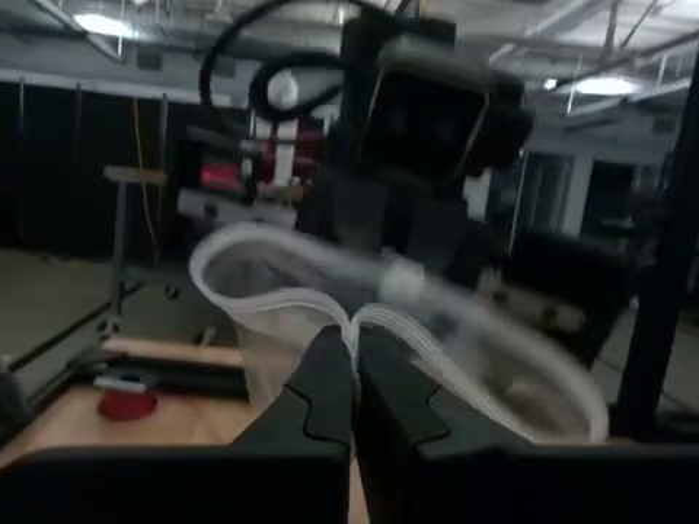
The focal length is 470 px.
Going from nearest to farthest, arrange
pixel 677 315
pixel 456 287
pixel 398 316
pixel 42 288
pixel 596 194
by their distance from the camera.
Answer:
pixel 398 316
pixel 456 287
pixel 677 315
pixel 42 288
pixel 596 194

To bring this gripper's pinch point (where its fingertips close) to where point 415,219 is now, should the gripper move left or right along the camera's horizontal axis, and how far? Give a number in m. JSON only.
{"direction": "right", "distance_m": 0.024}

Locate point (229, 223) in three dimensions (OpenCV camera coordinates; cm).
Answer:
(-5.0, -1.6, 19.2)

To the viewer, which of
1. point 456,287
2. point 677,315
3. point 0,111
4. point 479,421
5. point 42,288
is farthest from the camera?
point 0,111

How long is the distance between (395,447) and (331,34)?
479.7cm

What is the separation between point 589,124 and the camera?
201.17 inches

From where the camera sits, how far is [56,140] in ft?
13.104

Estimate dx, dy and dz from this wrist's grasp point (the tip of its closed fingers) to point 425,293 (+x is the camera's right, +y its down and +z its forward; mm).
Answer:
(22, -11, 27)

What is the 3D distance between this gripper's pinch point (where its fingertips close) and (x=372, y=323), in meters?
0.008

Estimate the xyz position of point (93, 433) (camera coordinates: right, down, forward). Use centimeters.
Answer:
(-26.3, 17.6, 45.9)

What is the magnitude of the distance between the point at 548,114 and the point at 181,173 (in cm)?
551.5

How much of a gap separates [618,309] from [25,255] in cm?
512.9

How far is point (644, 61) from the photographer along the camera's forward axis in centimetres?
457.5

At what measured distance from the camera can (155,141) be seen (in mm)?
4175

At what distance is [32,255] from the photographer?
13.708 feet

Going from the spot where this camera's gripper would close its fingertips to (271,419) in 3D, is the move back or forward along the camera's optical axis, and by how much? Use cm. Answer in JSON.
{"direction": "back", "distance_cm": 4.7}

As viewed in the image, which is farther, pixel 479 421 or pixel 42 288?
pixel 42 288

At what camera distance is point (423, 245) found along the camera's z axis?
0.165 m

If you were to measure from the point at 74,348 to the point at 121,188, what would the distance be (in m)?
0.893

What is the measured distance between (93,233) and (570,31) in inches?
181.47

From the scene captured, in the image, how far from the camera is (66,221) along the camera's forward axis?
13.226ft

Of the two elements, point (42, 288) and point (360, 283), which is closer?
point (360, 283)

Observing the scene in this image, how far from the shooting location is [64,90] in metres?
4.007

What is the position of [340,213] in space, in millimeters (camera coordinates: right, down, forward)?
(-4, -17, 166)

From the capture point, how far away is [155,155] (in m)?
4.181

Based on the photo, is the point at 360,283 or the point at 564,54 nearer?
the point at 360,283

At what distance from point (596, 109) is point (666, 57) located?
69.0 cm
